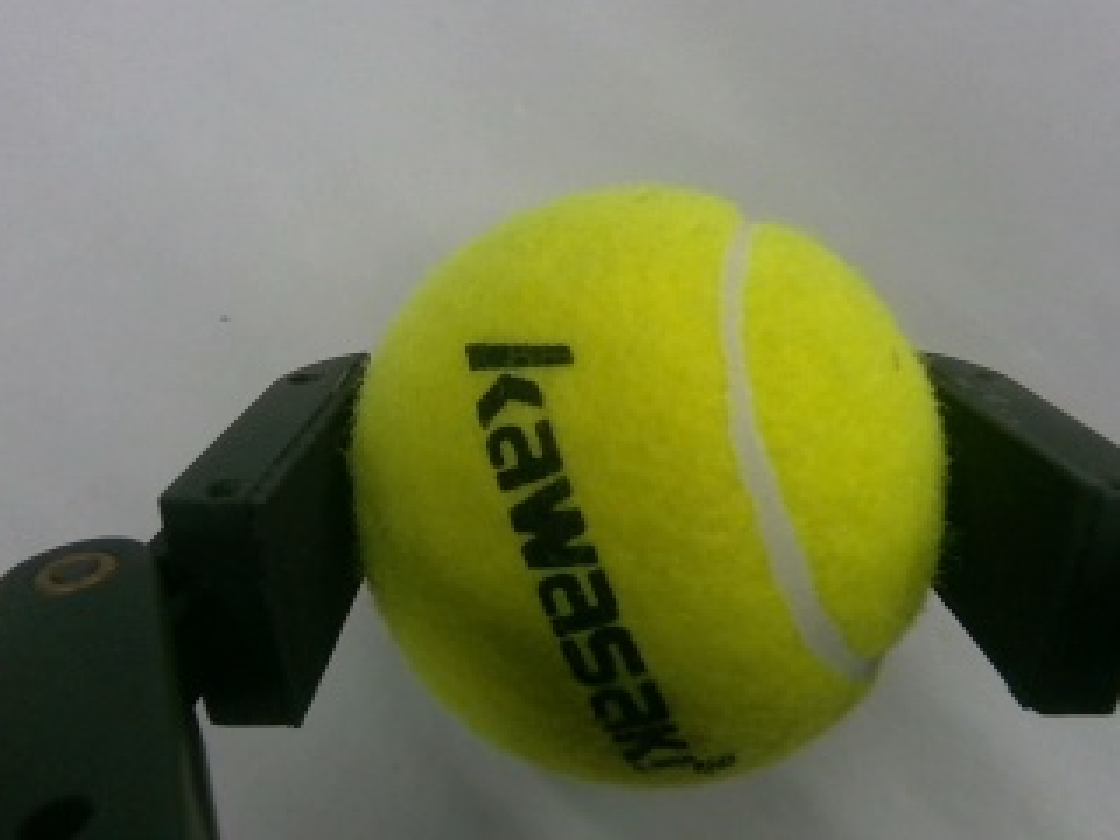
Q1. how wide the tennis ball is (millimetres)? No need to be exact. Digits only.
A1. 62

